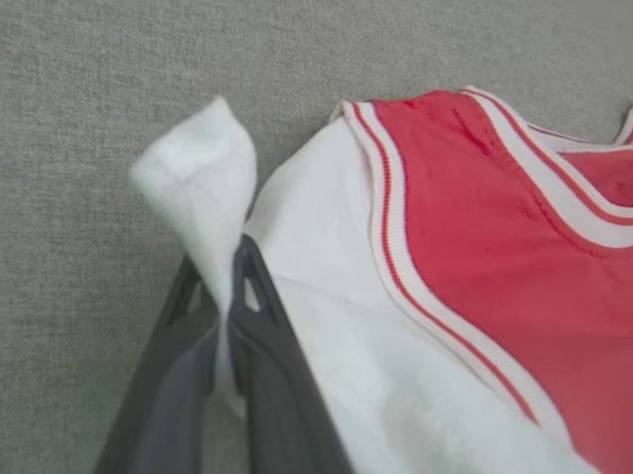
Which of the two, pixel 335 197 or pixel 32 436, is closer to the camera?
pixel 32 436

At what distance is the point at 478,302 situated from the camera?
0.18 m

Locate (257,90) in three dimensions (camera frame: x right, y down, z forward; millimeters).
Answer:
(-20, -50, 164)

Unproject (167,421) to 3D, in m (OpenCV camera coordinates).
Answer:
(-0.019, 0.024, 0.062)

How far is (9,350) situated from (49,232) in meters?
0.03

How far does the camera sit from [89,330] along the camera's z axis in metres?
0.12

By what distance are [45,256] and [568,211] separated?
0.20 meters

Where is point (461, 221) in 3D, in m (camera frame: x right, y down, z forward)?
(0.048, -0.006, 0.181)

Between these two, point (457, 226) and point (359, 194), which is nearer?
point (359, 194)

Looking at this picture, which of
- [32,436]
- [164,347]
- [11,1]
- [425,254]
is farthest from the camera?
[425,254]

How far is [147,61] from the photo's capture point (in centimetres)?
14.4

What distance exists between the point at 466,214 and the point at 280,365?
0.416 feet

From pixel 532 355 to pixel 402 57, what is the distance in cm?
12.2

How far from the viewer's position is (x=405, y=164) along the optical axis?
16.7 centimetres

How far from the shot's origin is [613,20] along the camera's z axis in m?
0.35

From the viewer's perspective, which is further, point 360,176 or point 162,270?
point 360,176

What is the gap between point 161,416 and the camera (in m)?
0.06

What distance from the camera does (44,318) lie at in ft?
0.36

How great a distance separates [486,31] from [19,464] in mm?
261

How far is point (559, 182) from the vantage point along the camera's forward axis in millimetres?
217

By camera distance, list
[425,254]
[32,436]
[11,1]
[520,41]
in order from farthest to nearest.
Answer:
[520,41] → [425,254] → [11,1] → [32,436]

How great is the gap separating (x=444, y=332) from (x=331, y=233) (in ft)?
0.16

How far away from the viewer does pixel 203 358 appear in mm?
73
